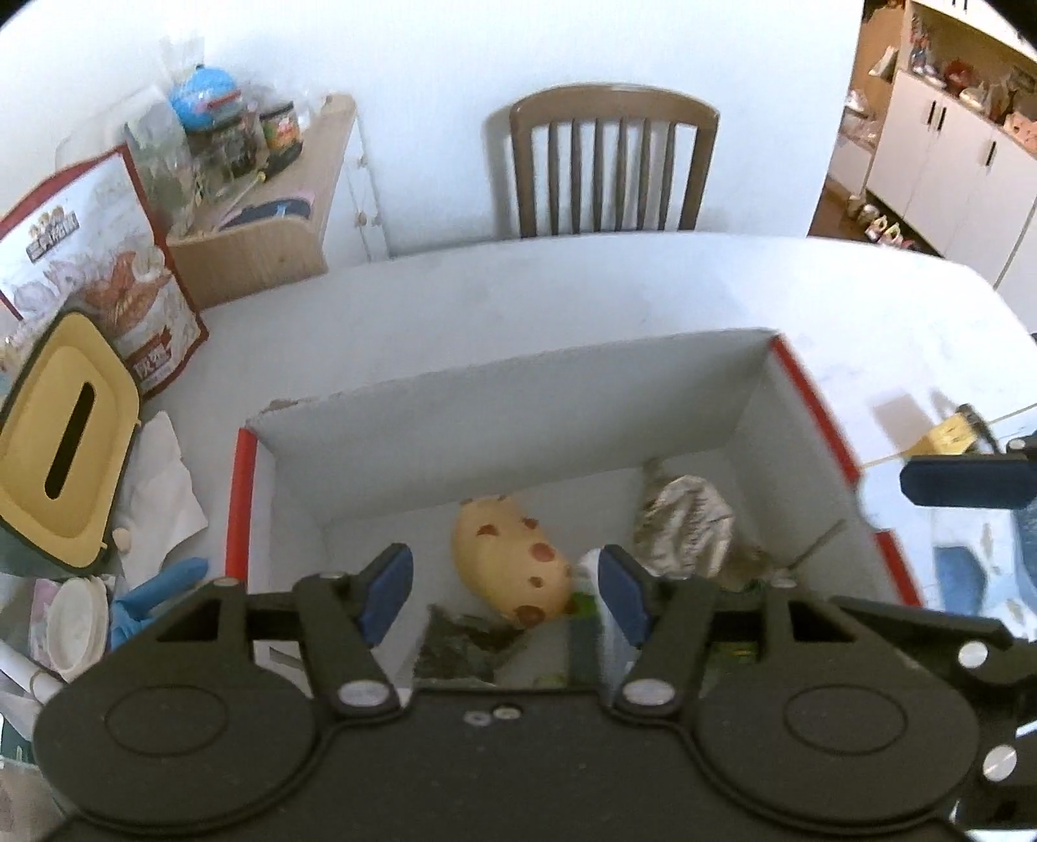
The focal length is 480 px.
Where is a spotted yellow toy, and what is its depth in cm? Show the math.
Location: (512, 564)
Endpoints: (478, 597), (541, 528)
Apparent span = √((541 - 478)² + (597 - 528)²) = 93 px
Actual span ≈ 4.6 cm
Distance = focal length × actual span / apparent span = 480 × 4.6 / 93 = 23.7 cm
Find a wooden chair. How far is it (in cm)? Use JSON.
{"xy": [616, 105], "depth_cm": 77.1}
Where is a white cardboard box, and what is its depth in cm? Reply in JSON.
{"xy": [454, 415], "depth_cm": 23.5}
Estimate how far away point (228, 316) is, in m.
0.419
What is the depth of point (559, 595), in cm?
21.4
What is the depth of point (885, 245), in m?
1.702
